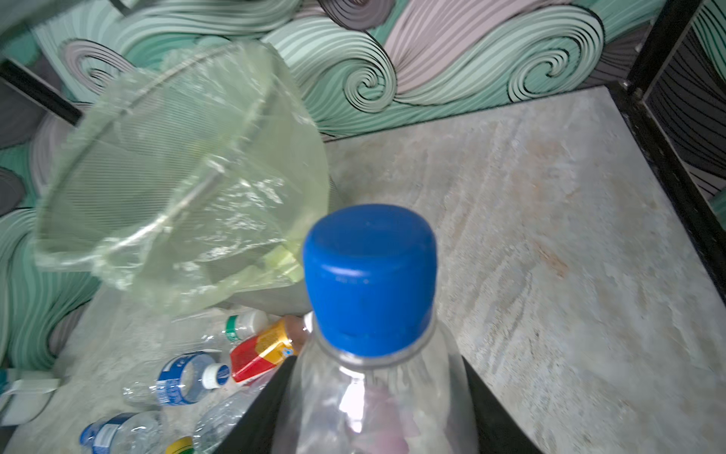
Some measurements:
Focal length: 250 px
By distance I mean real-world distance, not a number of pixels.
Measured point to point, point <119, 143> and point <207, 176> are 24.4 cm apart.
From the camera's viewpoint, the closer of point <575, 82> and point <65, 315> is point <575, 82>.
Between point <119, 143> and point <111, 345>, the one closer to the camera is point <119, 143>.
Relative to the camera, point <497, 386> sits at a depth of 30.1 cm.
